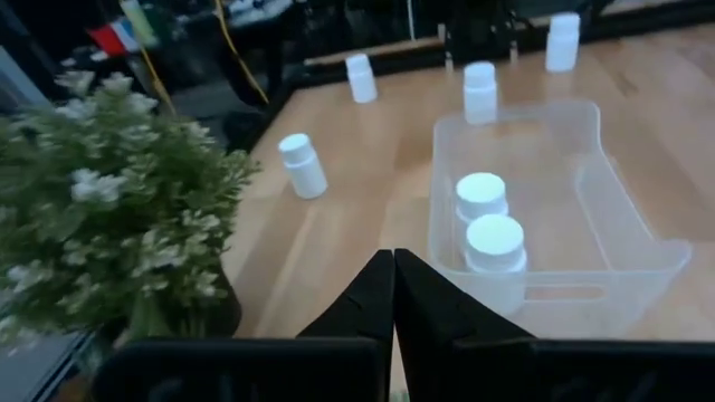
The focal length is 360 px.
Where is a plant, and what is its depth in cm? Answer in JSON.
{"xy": [123, 183], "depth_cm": 19.2}
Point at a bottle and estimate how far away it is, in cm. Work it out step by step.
Position in the image: (298, 155)
Opposite edges: (290, 136), (315, 197)
Span in the image = √((315 - 290)² + (197 - 136)²) = 66 px
Actual span ≈ 7.9 cm
Depth = focal length · actual span / span in the image = 360 · 7.9 / 66 = 43.1 cm
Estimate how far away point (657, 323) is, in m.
0.243
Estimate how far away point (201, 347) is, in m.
0.036
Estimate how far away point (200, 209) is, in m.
0.218
